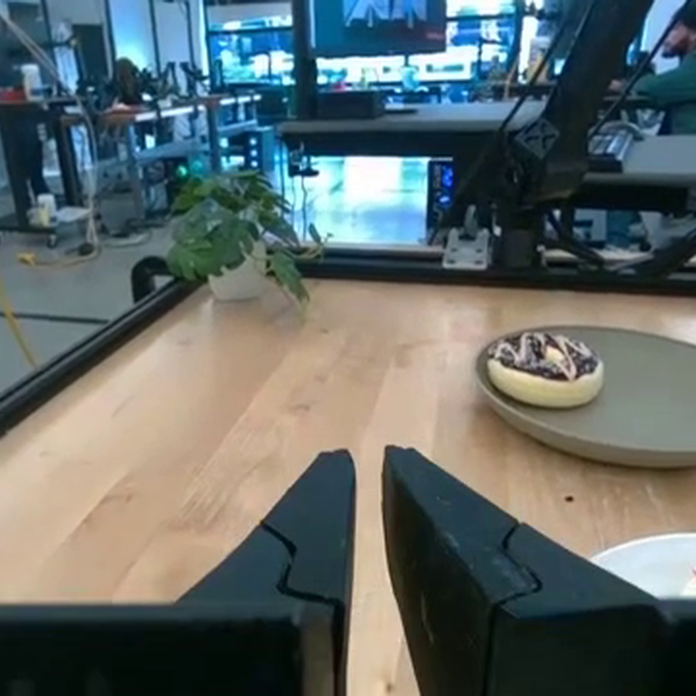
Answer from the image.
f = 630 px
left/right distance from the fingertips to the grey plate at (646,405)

right by 23.0 cm

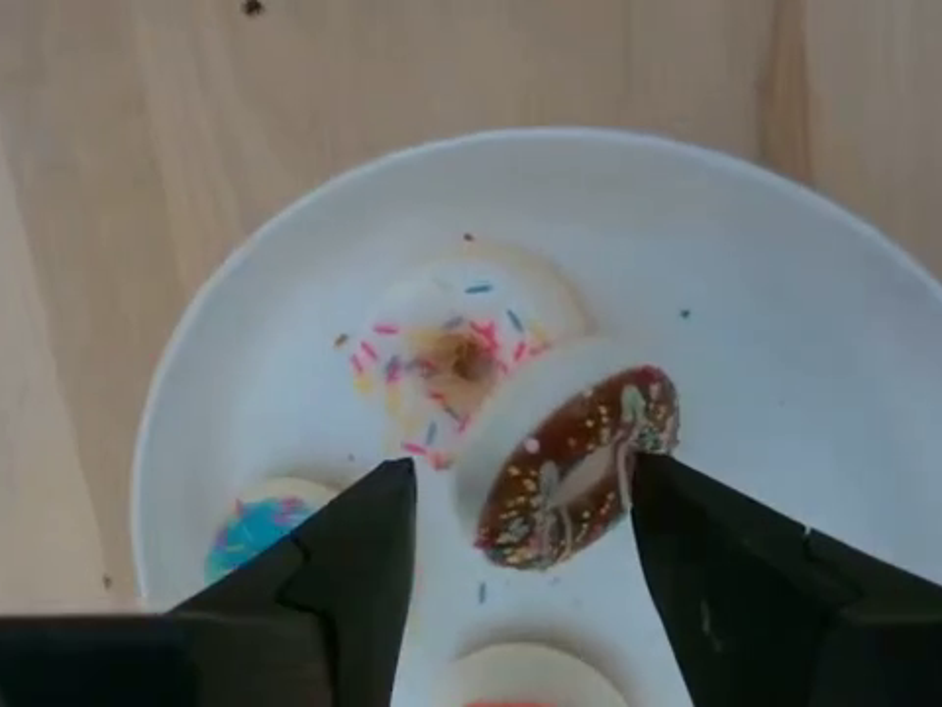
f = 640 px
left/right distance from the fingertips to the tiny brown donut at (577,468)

right by 1.0 cm

